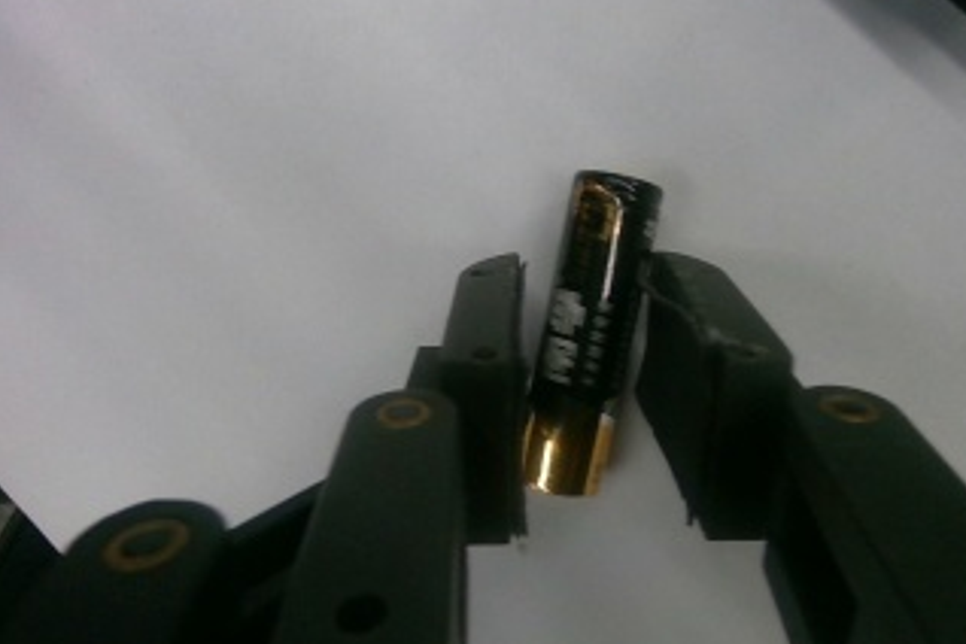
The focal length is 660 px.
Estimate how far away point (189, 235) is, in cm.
12.1
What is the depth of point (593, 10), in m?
0.107
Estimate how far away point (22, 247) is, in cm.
12.7
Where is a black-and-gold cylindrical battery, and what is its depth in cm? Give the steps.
Pixel: (590, 332)
Opposite edges: (555, 495), (622, 174)
Size in the image = sqrt((622 - 555)^2 + (495 - 174)^2) = 328 px
Actual size: about 4.9 cm
Depth = focal length * actual size / size in the image = 660 * 4.9 / 328 = 9.9 cm
